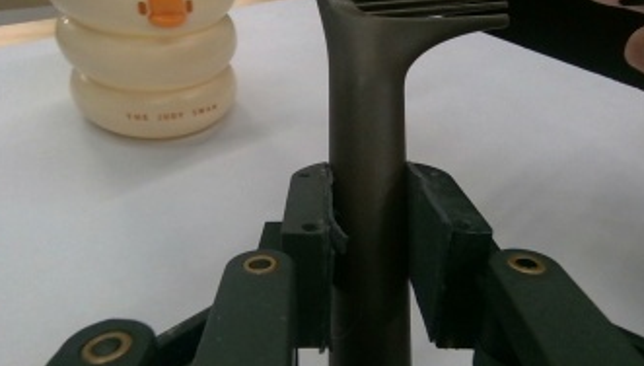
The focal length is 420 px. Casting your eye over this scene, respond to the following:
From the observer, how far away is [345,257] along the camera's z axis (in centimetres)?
9.0

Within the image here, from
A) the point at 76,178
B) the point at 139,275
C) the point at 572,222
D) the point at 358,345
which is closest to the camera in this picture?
the point at 358,345

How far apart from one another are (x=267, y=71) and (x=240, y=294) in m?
0.320

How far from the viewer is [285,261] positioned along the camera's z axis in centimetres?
7.1

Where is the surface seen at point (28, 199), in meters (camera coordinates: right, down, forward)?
(-0.150, 0.009, 0.215)

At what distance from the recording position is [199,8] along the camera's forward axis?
0.223 m

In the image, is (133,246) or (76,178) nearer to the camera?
(133,246)

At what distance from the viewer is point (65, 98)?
292mm

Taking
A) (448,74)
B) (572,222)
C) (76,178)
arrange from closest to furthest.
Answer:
(76,178)
(572,222)
(448,74)

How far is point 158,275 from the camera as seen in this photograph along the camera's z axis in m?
0.190

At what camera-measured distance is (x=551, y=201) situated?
0.874 ft

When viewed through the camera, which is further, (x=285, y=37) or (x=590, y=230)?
(x=285, y=37)

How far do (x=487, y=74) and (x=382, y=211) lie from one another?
371 millimetres

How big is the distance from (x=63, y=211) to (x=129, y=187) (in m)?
0.033

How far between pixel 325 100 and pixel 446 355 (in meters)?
0.215

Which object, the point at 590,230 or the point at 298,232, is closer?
the point at 298,232

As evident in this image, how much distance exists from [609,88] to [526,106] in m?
0.120

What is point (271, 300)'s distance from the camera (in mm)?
63

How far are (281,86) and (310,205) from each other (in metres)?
0.280

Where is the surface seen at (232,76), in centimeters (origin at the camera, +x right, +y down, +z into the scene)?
(-6.0, -7.1, 28.6)

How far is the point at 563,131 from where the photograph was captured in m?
0.341

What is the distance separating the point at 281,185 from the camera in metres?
0.248

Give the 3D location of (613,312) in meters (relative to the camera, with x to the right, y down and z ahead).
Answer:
(0.144, 0.064, 0.204)
